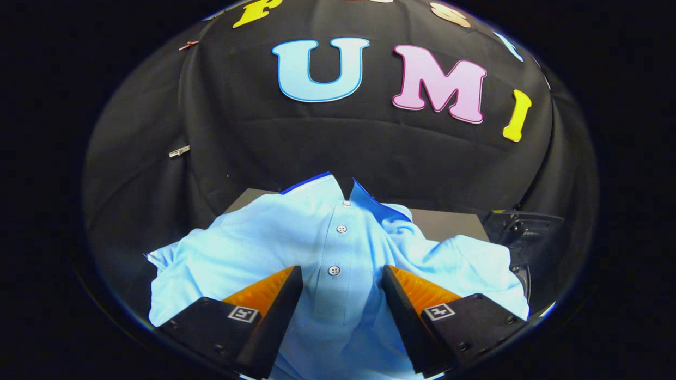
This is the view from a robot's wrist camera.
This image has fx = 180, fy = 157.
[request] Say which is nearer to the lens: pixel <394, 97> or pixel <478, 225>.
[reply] pixel <478, 225>
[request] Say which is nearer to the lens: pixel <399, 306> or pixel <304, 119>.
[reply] pixel <399, 306>
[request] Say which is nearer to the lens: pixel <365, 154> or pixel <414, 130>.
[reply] pixel <414, 130>
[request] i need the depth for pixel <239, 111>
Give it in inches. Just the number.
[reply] 23.4
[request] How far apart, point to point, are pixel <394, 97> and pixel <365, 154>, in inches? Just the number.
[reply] 11.2
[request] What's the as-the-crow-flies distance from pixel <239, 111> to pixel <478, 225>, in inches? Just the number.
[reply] 34.8
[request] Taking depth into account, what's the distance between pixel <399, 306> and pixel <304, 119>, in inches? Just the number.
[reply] 26.9
